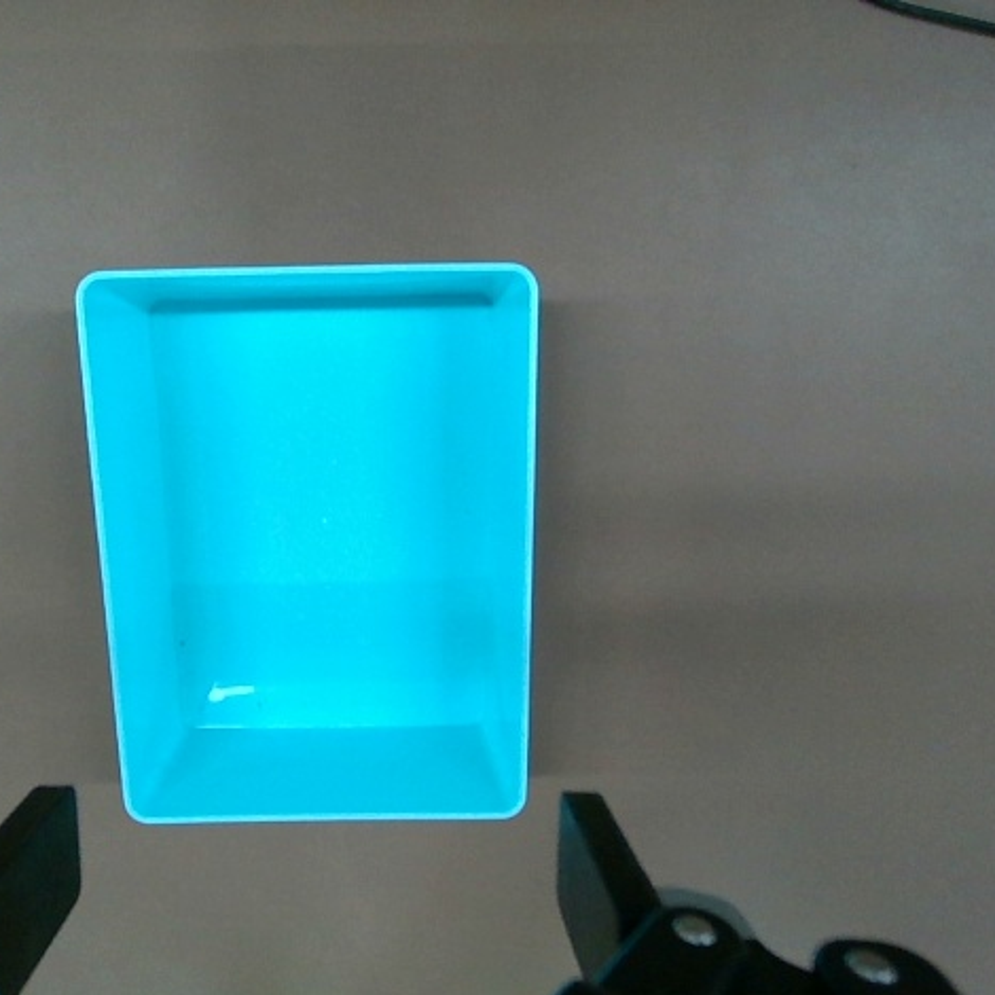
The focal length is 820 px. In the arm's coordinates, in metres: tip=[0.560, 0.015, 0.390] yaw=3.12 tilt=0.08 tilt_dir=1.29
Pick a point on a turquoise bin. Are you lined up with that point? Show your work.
Turquoise bin: at (312, 435)
Spot straight below the gripper: (369, 493)
Offset right in the picture: about -0.036 m
Offset up in the picture: about 0.038 m
Picture right, in the arm's axes = (cos(yaw), sin(yaw)) = (cos(3.12), sin(3.12)) = (-1.000, 0.022)
Picture up, in the arm's axes = (-sin(yaw), cos(yaw)) = (-0.022, -1.000)
Move = offset right * picture right + offset up * picture up = -0.036 * (-1.000, 0.022) + 0.038 * (-0.022, -1.000) = (0.035, -0.039) m
New position = tip + move = (0.560, 0.015) + (0.035, -0.039) = (0.595, -0.024) m
Length of the move = sqrt(0.035^2 + (-0.039)^2) = 0.052 m
Lined up (within 0.02 m)? 0.052 >= 0.02, so no
